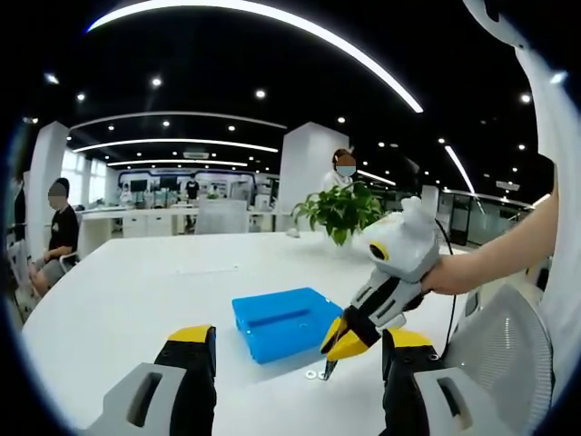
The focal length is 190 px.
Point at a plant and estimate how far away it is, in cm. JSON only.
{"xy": [346, 209], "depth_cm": 75.3}
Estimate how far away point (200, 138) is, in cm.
381.0
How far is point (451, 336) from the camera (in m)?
0.27
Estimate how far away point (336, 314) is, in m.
0.32
